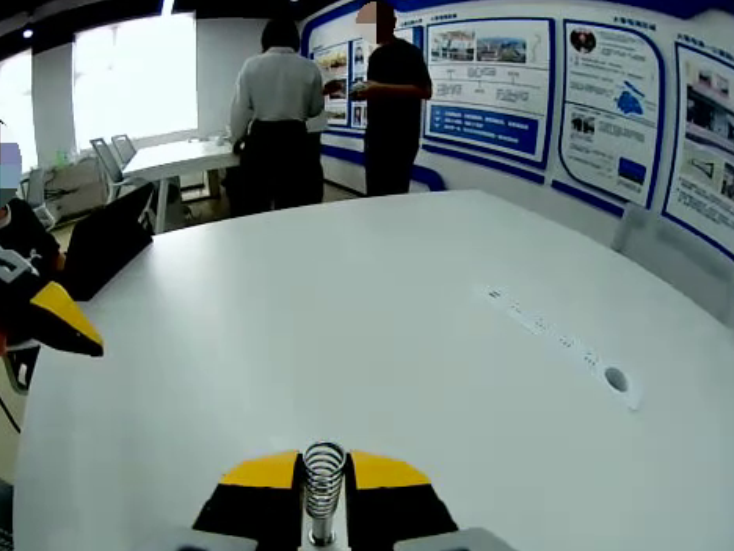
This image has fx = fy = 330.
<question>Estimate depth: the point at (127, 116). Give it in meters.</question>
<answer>The camera is 3.051m from the point at (127, 116).</answer>
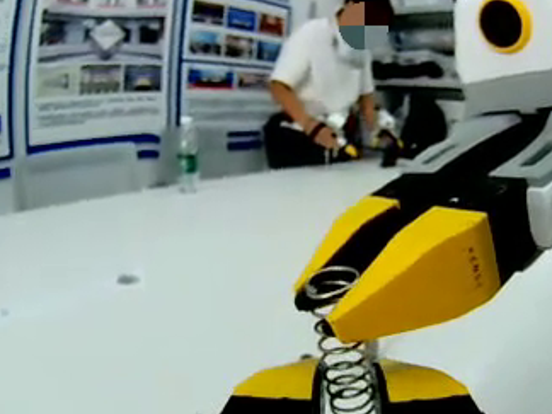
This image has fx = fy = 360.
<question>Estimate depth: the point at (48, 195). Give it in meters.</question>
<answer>The camera is 0.946m from the point at (48, 195).</answer>
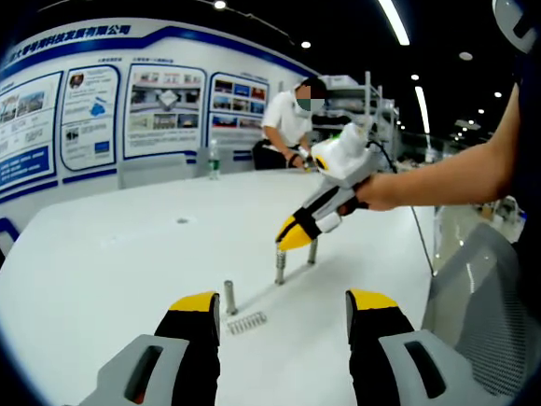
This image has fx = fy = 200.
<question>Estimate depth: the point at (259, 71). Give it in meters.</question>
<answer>The camera is 2.480m from the point at (259, 71).</answer>
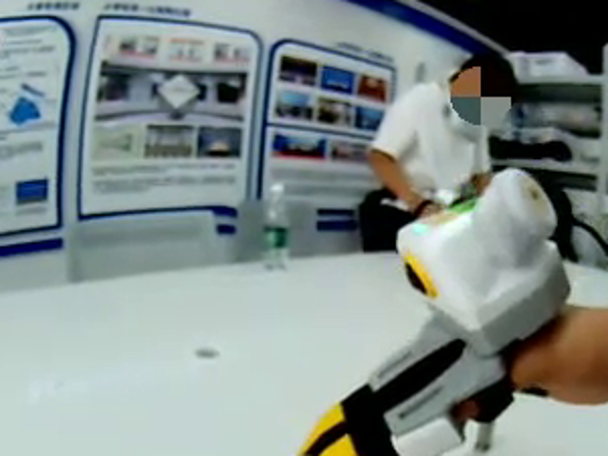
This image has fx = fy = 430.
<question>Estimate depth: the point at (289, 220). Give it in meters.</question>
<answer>The camera is 2.374m from the point at (289, 220).</answer>
